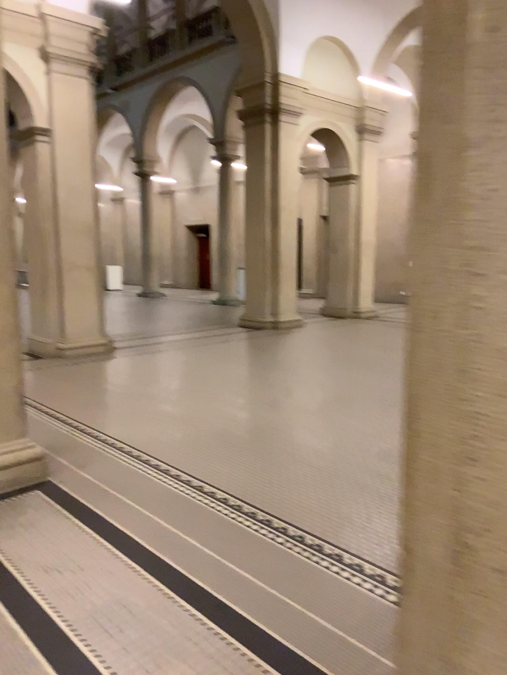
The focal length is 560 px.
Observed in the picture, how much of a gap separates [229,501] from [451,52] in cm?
297

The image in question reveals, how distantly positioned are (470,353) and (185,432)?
4.11 meters

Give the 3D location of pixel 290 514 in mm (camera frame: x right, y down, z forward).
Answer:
(206, 1026, 3219)

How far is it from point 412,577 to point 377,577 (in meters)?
1.76

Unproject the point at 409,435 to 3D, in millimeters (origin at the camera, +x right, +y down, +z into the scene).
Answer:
(261, 168, 947)

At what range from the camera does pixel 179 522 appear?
3139 mm

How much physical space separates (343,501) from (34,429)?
8.91 ft

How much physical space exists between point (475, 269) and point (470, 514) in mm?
291

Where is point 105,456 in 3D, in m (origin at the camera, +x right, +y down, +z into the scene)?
(-1.10, 0.89, 4.13)

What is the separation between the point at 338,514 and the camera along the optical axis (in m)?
3.20

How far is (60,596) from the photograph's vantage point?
96.7 inches

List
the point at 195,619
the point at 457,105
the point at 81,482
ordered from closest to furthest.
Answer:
the point at 457,105, the point at 195,619, the point at 81,482

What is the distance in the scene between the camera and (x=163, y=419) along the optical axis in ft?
16.1

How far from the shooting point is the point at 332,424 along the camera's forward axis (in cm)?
476

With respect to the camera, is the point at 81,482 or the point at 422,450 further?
the point at 81,482

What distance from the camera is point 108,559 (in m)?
2.75

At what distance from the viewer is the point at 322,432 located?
15.0 feet

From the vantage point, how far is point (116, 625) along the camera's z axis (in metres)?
2.26

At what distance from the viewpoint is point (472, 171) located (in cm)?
65

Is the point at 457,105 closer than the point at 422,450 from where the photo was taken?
Yes

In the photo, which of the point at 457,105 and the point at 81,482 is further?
the point at 81,482

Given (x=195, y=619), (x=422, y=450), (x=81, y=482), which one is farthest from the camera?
(x=81, y=482)

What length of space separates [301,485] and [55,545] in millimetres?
1512
